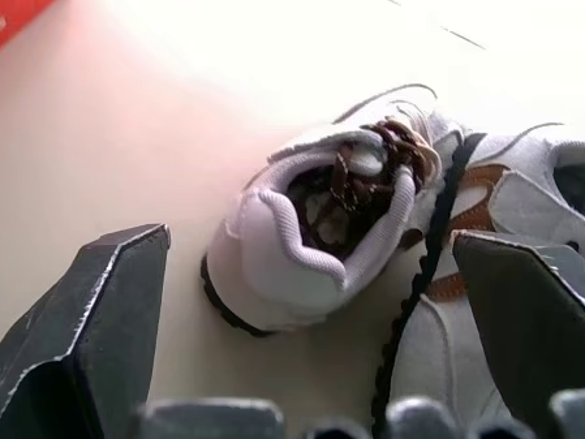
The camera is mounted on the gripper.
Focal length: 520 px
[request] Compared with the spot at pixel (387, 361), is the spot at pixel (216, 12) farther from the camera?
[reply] yes
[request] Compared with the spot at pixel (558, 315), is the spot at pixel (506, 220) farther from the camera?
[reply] yes
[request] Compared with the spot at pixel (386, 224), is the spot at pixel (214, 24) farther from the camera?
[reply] yes
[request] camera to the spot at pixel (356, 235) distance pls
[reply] roughly 184 mm
